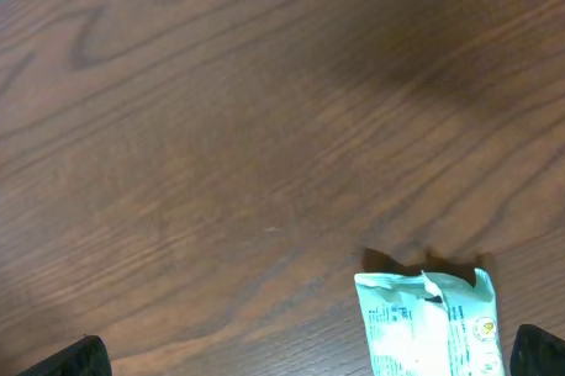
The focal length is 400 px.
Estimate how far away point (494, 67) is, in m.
0.238
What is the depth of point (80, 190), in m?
0.316
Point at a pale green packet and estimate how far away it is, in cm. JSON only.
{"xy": [429, 314], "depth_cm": 21.8}
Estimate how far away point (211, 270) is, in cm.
28.4
